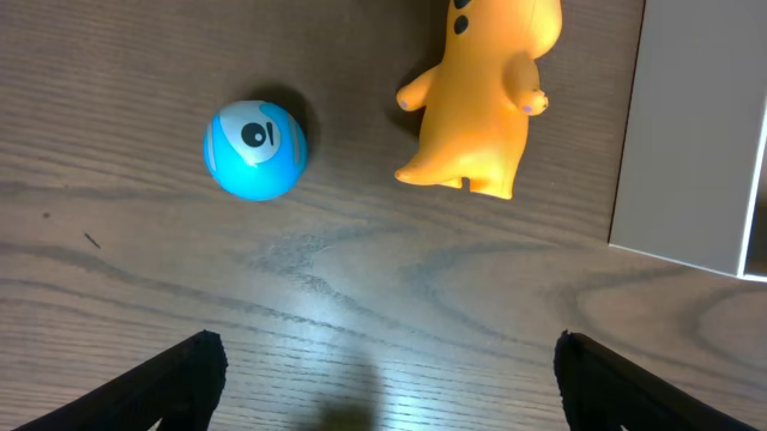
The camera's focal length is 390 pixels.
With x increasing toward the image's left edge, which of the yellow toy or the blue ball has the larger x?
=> The blue ball.
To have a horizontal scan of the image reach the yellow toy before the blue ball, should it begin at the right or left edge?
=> Right.
